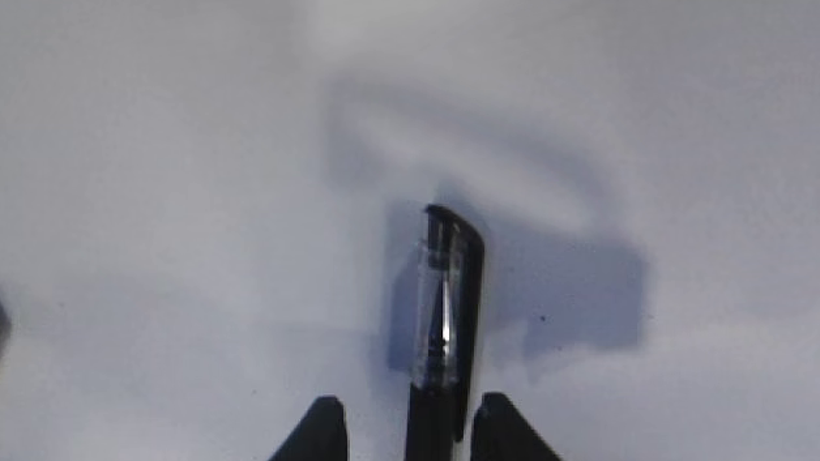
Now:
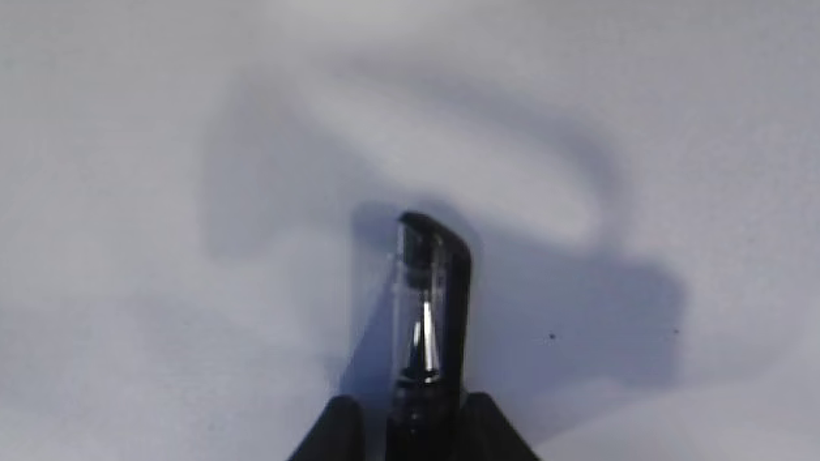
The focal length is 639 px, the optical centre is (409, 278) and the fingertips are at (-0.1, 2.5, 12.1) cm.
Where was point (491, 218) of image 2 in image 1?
[500, 210]
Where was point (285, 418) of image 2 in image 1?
[317, 383]
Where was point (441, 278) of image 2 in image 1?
[458, 261]
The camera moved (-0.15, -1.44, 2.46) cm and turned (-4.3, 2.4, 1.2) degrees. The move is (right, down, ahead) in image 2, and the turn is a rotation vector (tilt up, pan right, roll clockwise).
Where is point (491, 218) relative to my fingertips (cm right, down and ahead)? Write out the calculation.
Same point in image 1: (500, 210)
Lens distortion: small
With the camera's turn undone = (500, 210) rotated by (4.3, -2.4, -1.2) degrees = (472, 160)
Disparity in y = 160 - 218 = -58 px
Pixels from centre = 160 - 278 = -118 px
Depth = (focal length · move down - pixels from centre · move ahead) / disparity = (639 · (-1.44) - (-118) · 2.46) / (-58) = (-920.16 - (-290.28)) / (-58) = -629.88 / (-58) = 10.9 cm
Right of the camera = (x - centre x) · depth / focal length = (491 - 409) · 10.9 / 639 = 1.4 cm
Down from the camera = (y - centre y) · depth / focal length = (218 - 278) · 10.9 / 639 = -1.0 cm
Offset = (right, down, depth) - fingertips = (1.4, -1.0, 10.9) - (-0.1, 2.5, 12.1) = (1.5, -3.5, -1.2) cm
Would the fingertips close on that exact spot? no
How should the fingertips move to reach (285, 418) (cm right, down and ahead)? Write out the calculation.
Same point in image 1: (317, 383)
Lens distortion: small
With the camera's turn undone = (317, 383) rotated by (4.3, -2.4, -1.2) degrees = (292, 337)
Disparity in y = 337 - 418 = -81 px
Pixels from centre = 337 - 278 = 59 px
Depth = (focal length · move down - pixels from centre · move ahead) / disparity = (639 · (-1.44) - 59 · 2.46) / (-81) = (-920.16 - 145.14) / (-81) = -1065.3 / (-81) = 13.2 cm
Right of the camera = (x - centre x) · depth / focal length = (285 - 409) · 13.2 / 639 = -2.6 cm
Down from the camera = (y - centre y) · depth / focal length = (418 - 278) · 13.2 / 639 = 2.9 cm
Offset = (right, down, depth) - fingertips = (-2.6, 2.9, 13.2) - (-0.1, 2.5, 12.1) = (-2.5, 0.4, 1.1) cm
Would the fingertips close on that exact spot? maybe
